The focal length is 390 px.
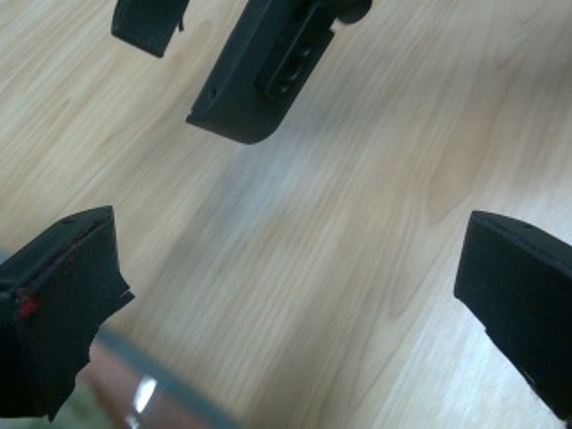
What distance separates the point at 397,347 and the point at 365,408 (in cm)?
3.3

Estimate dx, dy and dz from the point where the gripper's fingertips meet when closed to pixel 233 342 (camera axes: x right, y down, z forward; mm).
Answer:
(-28, 61, 91)

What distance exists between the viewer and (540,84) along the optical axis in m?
0.263

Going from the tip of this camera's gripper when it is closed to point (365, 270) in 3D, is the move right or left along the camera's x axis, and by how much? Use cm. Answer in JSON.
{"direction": "right", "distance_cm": 4.4}

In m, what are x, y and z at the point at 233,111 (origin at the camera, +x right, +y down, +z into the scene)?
(-0.014, -0.027, 0.102)

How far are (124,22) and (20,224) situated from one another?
6.90 inches

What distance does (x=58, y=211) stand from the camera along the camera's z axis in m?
0.251

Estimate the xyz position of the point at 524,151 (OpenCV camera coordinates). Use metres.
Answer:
(0.142, -0.038, 0.243)

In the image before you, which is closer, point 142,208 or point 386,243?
point 386,243

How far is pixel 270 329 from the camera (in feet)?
0.679

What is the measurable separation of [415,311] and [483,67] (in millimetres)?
178

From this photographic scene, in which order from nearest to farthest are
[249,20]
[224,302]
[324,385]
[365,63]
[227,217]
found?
[249,20] → [324,385] → [224,302] → [227,217] → [365,63]

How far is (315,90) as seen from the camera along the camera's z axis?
0.911ft

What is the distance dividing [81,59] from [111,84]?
4.8 cm

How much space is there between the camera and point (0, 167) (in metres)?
0.273

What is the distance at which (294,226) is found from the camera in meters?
0.232

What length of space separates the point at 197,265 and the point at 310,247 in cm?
6.7

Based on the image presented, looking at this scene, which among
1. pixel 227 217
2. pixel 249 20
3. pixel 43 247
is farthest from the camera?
pixel 227 217

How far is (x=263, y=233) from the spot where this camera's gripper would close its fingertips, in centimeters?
11.9

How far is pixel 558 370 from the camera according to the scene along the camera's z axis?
2.95 inches

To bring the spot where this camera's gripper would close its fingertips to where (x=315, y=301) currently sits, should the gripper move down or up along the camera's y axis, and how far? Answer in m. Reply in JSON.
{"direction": "down", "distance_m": 0.039}

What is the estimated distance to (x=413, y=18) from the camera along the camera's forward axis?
30.0 centimetres

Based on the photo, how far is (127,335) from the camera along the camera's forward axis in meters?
0.211

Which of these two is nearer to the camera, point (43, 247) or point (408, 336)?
point (43, 247)

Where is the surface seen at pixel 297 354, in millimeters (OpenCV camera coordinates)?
(6, 72, 201)

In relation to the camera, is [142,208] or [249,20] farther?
[142,208]

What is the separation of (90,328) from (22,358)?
0.018 m
